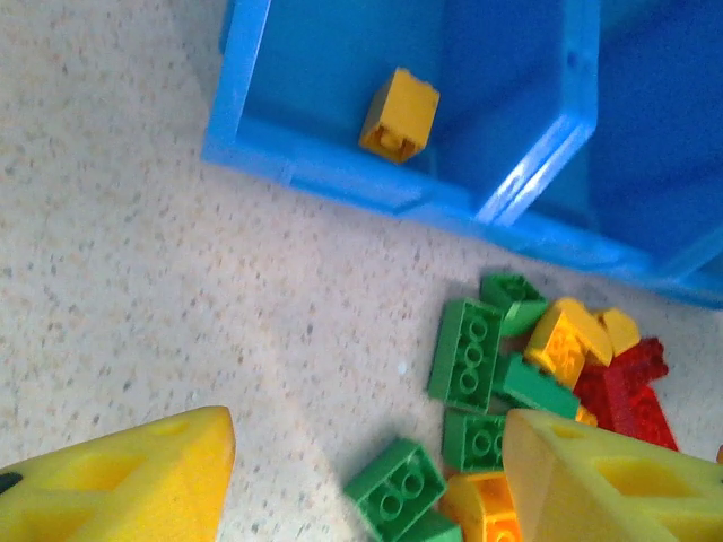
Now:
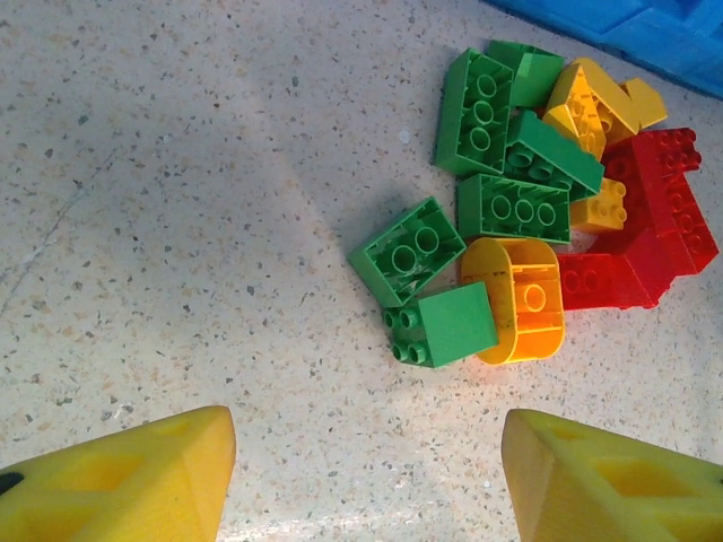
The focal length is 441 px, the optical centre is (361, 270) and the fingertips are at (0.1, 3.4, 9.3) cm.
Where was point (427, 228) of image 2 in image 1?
[414, 475]
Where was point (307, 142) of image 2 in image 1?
[316, 384]
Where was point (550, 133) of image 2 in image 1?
[532, 374]
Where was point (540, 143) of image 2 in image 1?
[522, 386]
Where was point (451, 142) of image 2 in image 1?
[444, 379]
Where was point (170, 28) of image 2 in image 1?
[206, 294]
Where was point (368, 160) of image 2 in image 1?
[368, 395]
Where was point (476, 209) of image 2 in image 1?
[459, 448]
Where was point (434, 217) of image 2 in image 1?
[420, 462]
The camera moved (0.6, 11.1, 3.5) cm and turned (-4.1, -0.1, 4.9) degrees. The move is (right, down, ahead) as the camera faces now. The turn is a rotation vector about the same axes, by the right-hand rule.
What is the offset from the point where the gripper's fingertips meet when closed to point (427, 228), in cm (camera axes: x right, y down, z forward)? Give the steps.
In image 1: (414, 475)
Lens distortion: small
Without the rotation = (414, 475) rotated by (4.1, 0.1, -4.9) degrees = (429, 433)
Disparity in y = 433 - 228 = 205 px
Pixels from centre = 433 - 270 = 163 px
Depth = (focal length · move down - pixels from centre · move ahead) / disparity = (441 · 11.1 - 163 · 3.5) / 205 = (4895.1 - 570.5) / 205 = 4324.6 / 205 = 21.1 cm
Right of the camera = (x - centre x) · depth / focal length = (427 - 361) · 21.1 / 441 = 3.2 cm
Down from the camera = (y - centre y) · depth / focal length = (228 - 270) · 21.1 / 441 = -2.0 cm
Offset = (right, down, depth) - fingertips = (3.2, -2.0, 21.1) - (0.1, 3.4, 9.3) = (3.1, -5.4, 11.8) cm
If I closed now, would that point be between the fingertips? no
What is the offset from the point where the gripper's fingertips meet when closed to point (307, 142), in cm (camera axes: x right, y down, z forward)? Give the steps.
In image 1: (316, 384)
Lens distortion: small
Without the rotation = (316, 384) rotated by (4.1, 0.1, -4.9) degrees = (326, 354)
Disparity in y = 354 - 142 = 212 px
Pixels from centre = 354 - 270 = 84 px
Depth = (focal length · move down - pixels from centre · move ahead) / disparity = (441 · 11.1 - 84 · 3.5) / 212 = (4895.1 - 294) / 212 = 4601.1 / 212 = 21.7 cm
Right of the camera = (x - centre x) · depth / focal length = (307 - 361) · 21.7 / 441 = -2.7 cm
Down from the camera = (y - centre y) · depth / focal length = (142 - 270) · 21.7 / 441 = -6.3 cm
Offset = (right, down, depth) - fingertips = (-2.7, -6.3, 21.7) - (0.1, 3.4, 9.3) = (-2.8, -9.7, 12.4) cm
If I closed now, would that point be between the fingertips? no
